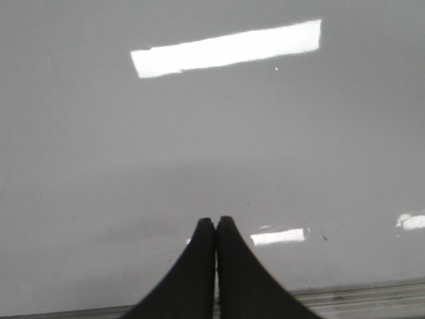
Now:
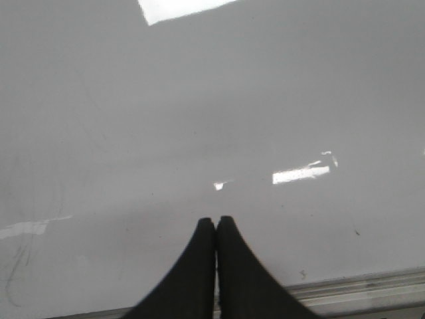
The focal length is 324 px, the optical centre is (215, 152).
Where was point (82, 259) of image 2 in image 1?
[19, 250]
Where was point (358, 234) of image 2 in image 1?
[326, 240]
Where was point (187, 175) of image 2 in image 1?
[151, 164]
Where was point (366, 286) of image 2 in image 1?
[333, 299]
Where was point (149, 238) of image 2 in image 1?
[100, 230]
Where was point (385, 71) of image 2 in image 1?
[355, 79]
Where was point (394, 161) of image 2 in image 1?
[363, 166]
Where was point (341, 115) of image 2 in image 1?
[312, 117]
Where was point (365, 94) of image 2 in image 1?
[336, 98]
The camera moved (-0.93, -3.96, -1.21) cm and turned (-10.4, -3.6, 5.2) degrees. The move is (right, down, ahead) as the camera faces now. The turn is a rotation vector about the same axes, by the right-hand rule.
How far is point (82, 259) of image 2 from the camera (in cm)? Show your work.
Same point in image 1: (19, 250)
Lens distortion: small
Without the rotation = (19, 250) rotated by (10.4, 3.6, -5.2) degrees = (59, 201)
Disparity in y = 201 − 259 = -58 px
Pixels from centre = 201 − 152 = 49 px
Depth = (focal length × move down − pixels from centre × move ahead) ÷ disparity = (324 × (-3.96) − 49 × (-1.21)) ÷ (-58) = (-1283.04 − (-59.29)) ÷ (-58) = -1223.75 ÷ (-58) = 21.1 cm
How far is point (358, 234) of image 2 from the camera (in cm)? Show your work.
Same point in image 1: (326, 240)
Lens distortion: small
Without the rotation = (326, 240) rotated by (10.4, 3.6, -5.2) degrees = (351, 169)
Disparity in y = 169 − 234 = -65 px
Pixels from centre = 169 − 152 = 17 px
Depth = (focal length × move down − pixels from centre × move ahead) ÷ disparity = (324 × (-3.96) − 17 × (-1.21)) ÷ (-65) = (-1283.04 − (-20.57)) ÷ (-65) = -1262.47 ÷ (-65) = 19.4 cm
